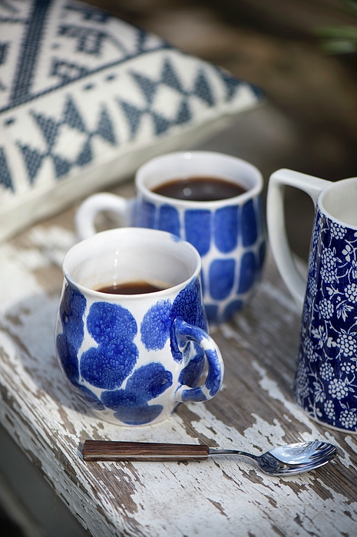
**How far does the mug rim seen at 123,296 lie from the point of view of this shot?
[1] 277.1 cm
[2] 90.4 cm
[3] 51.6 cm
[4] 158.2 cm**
[3]

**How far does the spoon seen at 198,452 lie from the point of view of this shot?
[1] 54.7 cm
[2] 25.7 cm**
[1]

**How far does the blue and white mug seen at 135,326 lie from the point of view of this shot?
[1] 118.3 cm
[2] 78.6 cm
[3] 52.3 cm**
[3]

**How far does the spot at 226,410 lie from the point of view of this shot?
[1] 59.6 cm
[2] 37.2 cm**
[1]

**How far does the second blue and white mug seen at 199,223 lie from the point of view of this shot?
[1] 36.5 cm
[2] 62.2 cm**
[2]

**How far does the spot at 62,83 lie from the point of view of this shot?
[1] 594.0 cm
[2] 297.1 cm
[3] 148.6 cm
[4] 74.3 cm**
[4]

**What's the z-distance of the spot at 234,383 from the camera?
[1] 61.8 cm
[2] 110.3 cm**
[1]

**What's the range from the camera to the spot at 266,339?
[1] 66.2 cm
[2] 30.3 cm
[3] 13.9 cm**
[1]

